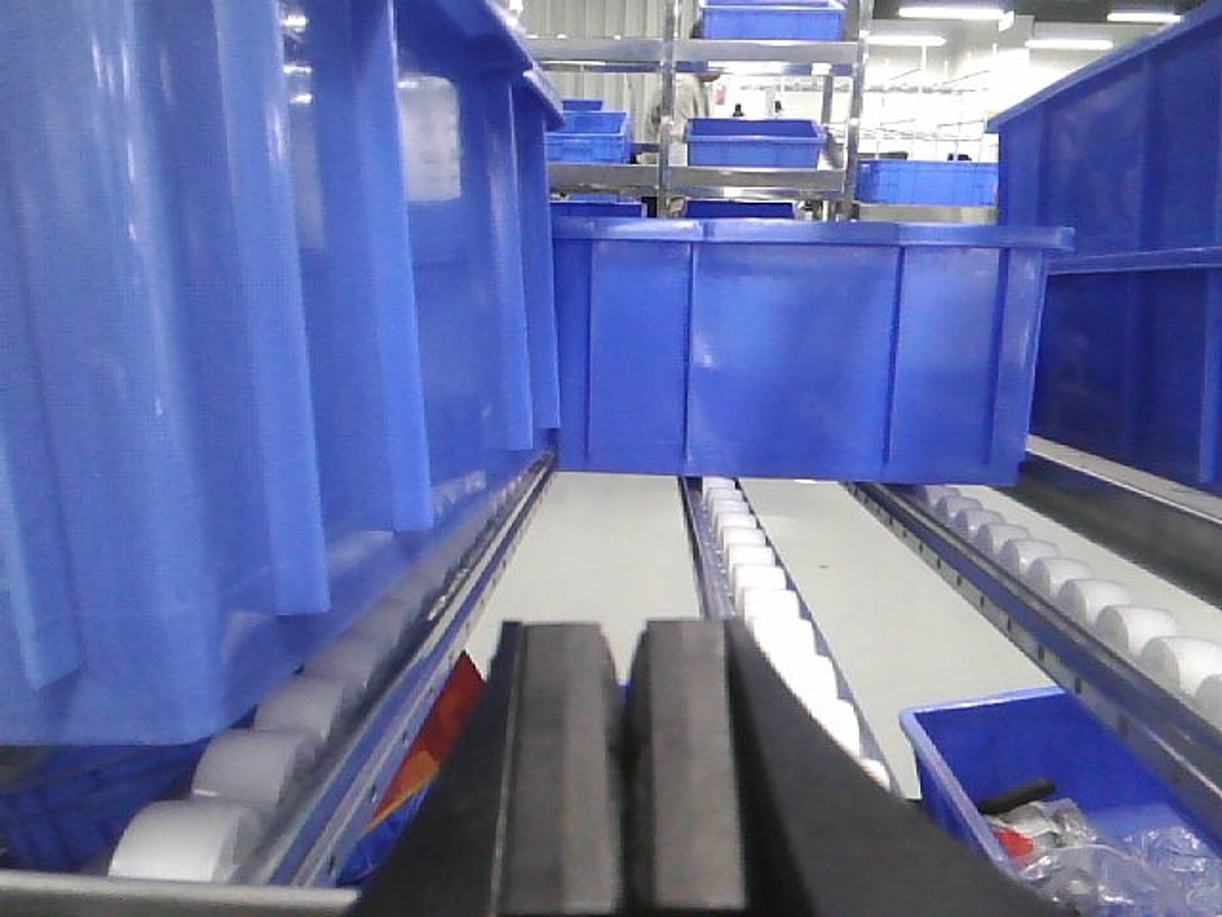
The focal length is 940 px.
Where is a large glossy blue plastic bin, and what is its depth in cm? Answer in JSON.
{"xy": [745, 348], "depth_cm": 61.9}
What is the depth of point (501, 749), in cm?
8.6
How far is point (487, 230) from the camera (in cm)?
39.4
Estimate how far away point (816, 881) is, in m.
0.07
